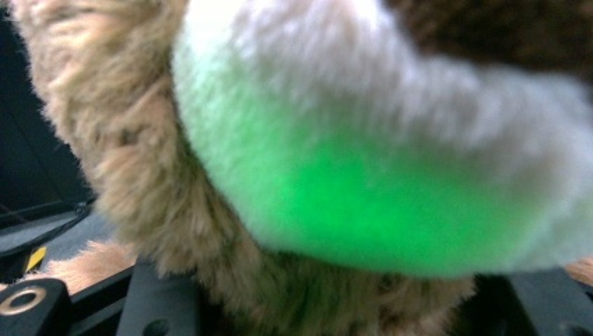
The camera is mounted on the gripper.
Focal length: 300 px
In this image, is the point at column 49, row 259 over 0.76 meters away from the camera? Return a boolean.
true
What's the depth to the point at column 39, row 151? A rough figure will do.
1.3 meters
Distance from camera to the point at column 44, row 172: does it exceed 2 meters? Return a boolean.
false
